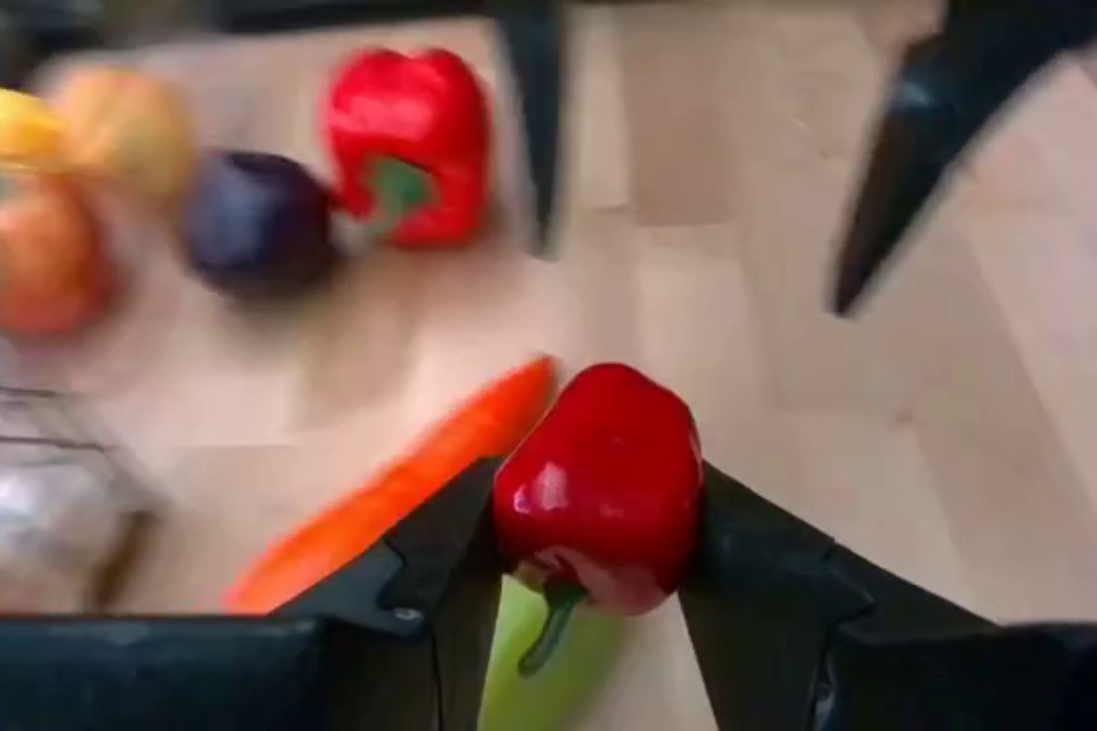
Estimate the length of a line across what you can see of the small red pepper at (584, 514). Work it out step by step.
Real size ≈ 2.8 cm
Edges: (497, 530), (699, 495)
Size in the image = √((699 − 497)² + (530 − 495)²) = 205 px
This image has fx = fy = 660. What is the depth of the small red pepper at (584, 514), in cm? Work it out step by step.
Depth = focal length × real size ÷ size in the image = 660 × 2.8 ÷ 205 = 9.0 cm
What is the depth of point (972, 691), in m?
0.043
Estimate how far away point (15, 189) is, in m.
0.264
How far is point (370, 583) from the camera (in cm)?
6.3
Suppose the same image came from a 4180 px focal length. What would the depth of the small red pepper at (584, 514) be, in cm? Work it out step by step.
Depth = focal length × real size ÷ size in the image = 4180 × 2.8 ÷ 205 = 57.1 cm
